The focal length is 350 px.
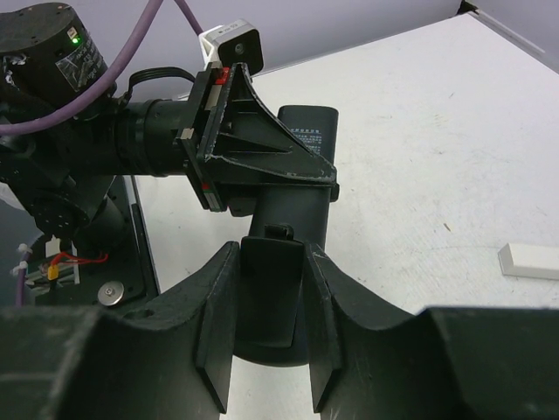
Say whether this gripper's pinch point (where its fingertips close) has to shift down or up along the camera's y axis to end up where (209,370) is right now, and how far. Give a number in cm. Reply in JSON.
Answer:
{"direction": "down", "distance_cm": 2.3}

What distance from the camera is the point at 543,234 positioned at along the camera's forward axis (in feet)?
1.333

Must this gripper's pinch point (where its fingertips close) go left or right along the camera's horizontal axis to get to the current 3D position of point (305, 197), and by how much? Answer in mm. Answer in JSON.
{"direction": "right", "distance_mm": 20}

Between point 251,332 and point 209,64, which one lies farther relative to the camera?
point 209,64

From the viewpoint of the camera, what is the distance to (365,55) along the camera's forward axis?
63.6 cm

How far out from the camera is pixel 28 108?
0.220m

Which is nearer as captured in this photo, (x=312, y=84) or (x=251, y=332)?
(x=251, y=332)

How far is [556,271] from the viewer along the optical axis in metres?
0.359

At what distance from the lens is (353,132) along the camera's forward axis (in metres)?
0.522

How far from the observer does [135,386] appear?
0.051 m

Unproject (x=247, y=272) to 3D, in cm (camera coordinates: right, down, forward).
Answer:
(-1.3, 2.7, 14.5)

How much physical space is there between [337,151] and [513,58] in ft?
1.302

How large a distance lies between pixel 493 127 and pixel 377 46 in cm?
26.7

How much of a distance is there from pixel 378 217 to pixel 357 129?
0.525 ft

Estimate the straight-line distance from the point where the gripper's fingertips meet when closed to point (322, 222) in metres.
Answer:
0.074

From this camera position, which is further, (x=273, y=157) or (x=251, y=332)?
(x=273, y=157)

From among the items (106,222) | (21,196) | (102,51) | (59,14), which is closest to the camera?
(59,14)

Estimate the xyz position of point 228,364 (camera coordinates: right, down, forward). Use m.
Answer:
(-0.018, 0.057, 0.125)

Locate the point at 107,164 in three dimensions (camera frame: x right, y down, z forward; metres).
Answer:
(-0.130, -0.033, 0.261)

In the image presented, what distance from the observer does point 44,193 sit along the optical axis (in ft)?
0.984

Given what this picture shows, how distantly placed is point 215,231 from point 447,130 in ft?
1.225

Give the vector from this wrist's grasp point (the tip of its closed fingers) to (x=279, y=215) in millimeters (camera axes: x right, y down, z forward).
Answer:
(4, -15, 61)

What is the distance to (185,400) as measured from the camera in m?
0.069

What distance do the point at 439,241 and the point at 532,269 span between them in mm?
94

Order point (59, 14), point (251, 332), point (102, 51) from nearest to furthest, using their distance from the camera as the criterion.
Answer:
1. point (251, 332)
2. point (59, 14)
3. point (102, 51)

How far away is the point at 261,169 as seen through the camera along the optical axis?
21.4 centimetres

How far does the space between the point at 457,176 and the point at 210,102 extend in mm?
367
